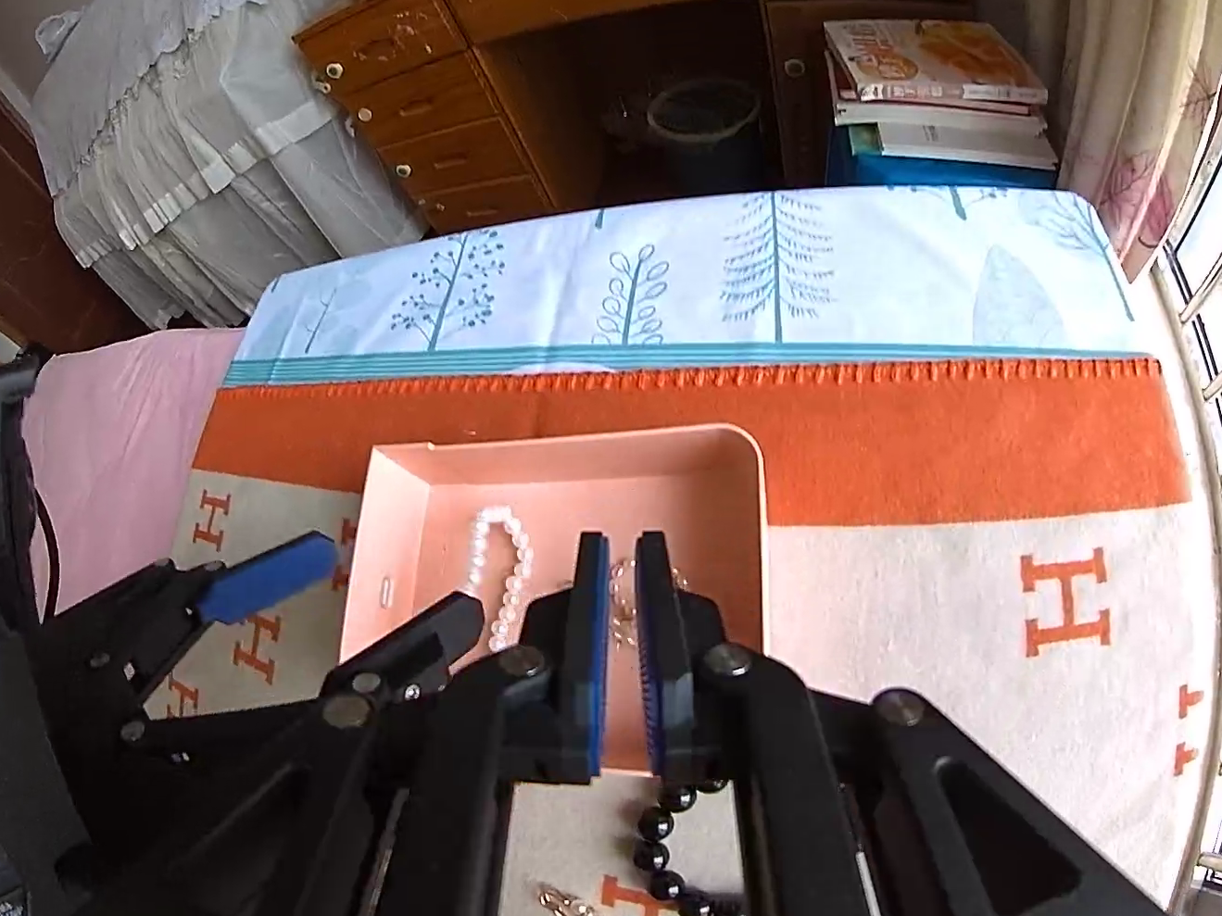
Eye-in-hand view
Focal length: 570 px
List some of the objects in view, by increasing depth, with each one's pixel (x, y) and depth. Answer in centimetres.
white pearl bracelet: [500, 629]; 23.8 cm
pink plastic tray: [701, 486]; 24.5 cm
stack of books: [914, 102]; 49.3 cm
black trash bin: [707, 130]; 102.2 cm

